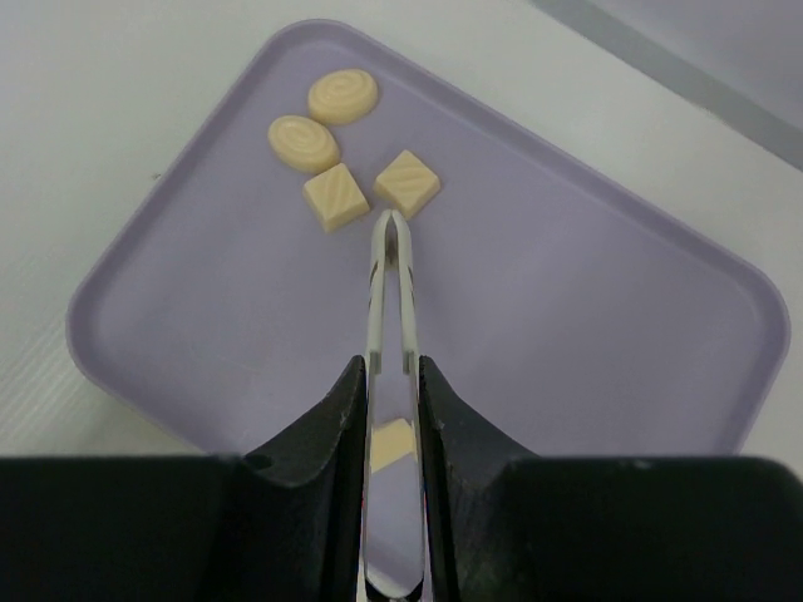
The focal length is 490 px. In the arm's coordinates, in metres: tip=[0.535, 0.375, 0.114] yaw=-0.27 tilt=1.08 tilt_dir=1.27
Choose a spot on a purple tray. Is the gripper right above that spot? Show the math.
Purple tray: at (597, 329)
Where the gripper would land: (385, 384)
Error right in the picture ≈ 0.108 m
Error up in the picture ≈ 0.027 m
Picture right, in the arm's axes = (cos(yaw), sin(yaw)) = (cos(-0.27), sin(-0.27)) = (0.964, -0.267)
Picture up, in the arm's axes = (-sin(yaw), cos(yaw)) = (0.267, 0.964)
Move = error right × picture right + error up × picture up = 0.108 × (0.964, -0.267) + 0.027 × (0.267, 0.964) = (0.111, -0.003) m
New position = tip + move = (0.535, 0.375) + (0.111, -0.003) = (0.646, 0.372) m
Distance to move = √(0.111² + (-0.003)²) = 0.111 m
Lined up (within 0.02 m)? 0.111 ≥ 0.02, so no
